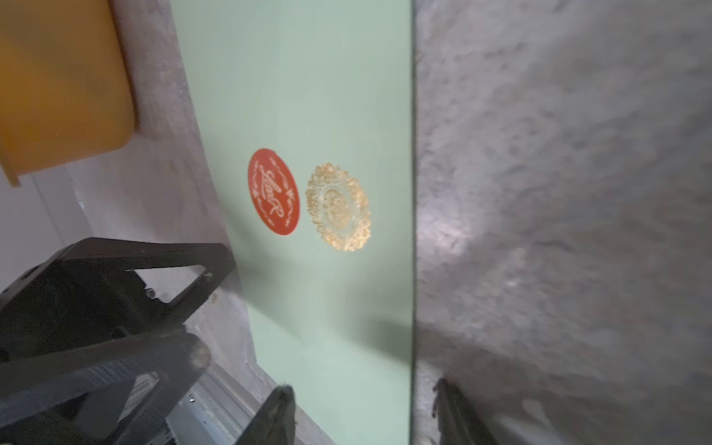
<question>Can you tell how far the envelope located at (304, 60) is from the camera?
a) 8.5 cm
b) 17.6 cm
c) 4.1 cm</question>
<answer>a) 8.5 cm</answer>
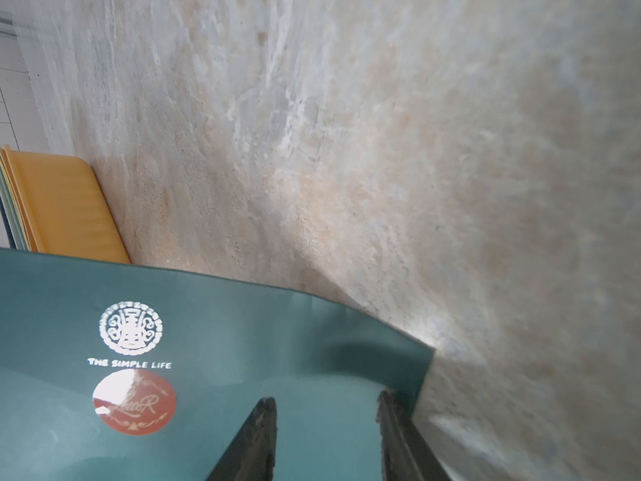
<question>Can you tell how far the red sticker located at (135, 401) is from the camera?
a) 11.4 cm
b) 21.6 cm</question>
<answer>a) 11.4 cm</answer>
